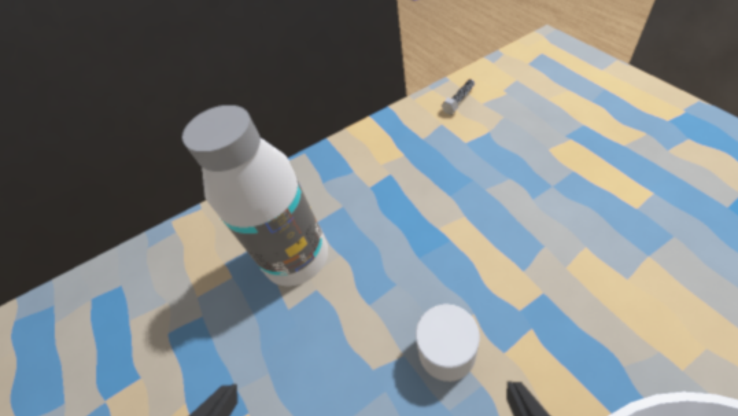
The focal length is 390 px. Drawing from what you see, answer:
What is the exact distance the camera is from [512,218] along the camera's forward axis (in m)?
0.259

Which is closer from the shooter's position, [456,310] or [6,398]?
[456,310]

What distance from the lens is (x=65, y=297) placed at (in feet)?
0.926

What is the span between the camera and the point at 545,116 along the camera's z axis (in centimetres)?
31.1

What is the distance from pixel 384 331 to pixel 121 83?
1.616 feet

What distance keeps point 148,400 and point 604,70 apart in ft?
1.363

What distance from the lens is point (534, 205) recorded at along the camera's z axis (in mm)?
263

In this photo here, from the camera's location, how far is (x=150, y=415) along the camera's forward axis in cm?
22.5

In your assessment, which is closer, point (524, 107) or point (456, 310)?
point (456, 310)

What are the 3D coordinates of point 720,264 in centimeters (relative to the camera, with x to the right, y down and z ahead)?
(20.7, 3.3, 21.8)

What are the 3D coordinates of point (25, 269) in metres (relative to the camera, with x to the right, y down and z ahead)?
(-0.508, 0.091, 0.625)

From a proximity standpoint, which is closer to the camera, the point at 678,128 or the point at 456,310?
the point at 456,310

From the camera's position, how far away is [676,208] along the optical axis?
0.798 feet

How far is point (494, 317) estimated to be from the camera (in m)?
0.223

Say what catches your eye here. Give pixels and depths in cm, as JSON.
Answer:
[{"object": "bolt", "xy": [453, 103], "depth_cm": 32.0}, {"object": "cylinder", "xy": [447, 342], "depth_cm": 19.3}, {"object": "bottle", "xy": [257, 195], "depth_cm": 19.2}]

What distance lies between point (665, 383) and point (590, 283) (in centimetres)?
5.9

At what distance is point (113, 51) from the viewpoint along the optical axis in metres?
0.493

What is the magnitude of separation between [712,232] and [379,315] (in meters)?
0.212
